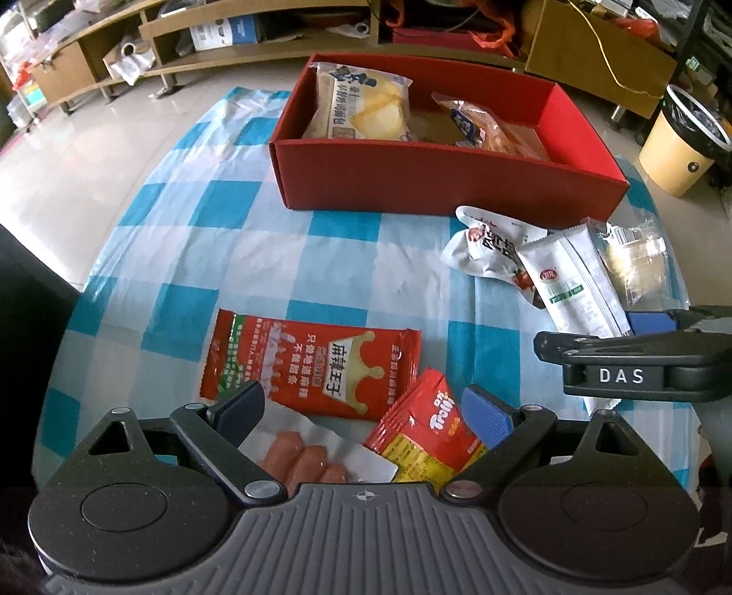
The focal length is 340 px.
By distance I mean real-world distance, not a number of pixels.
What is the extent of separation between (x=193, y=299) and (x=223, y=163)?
0.495 ft

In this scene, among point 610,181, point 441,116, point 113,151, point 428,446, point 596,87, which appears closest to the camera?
point 428,446

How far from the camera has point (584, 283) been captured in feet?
0.704

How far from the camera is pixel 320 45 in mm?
717

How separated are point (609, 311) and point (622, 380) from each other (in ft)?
0.384

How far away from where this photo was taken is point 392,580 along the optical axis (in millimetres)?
38

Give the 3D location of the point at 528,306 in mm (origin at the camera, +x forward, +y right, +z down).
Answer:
(235, 121, -3)

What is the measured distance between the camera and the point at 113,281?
24.2cm

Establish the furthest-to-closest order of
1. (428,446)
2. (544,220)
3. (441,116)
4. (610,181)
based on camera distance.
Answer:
(441,116) > (544,220) > (610,181) > (428,446)

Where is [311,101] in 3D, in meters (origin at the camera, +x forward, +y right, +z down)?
(0.271, -0.050, -0.191)

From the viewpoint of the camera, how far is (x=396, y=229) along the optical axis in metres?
0.260

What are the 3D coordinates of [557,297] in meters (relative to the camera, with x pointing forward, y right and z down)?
(0.219, 0.138, -0.009)

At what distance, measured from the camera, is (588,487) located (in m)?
0.052

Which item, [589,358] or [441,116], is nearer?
[589,358]

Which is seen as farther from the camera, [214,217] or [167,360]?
[214,217]

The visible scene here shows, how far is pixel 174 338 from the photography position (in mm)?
221

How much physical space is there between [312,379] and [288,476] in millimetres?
61

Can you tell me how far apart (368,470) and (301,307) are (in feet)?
0.379

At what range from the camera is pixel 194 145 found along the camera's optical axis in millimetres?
315

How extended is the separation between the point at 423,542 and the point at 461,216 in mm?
240

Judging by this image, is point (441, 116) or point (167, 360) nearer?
point (167, 360)

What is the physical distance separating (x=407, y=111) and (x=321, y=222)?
126 mm

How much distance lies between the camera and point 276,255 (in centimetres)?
24.9
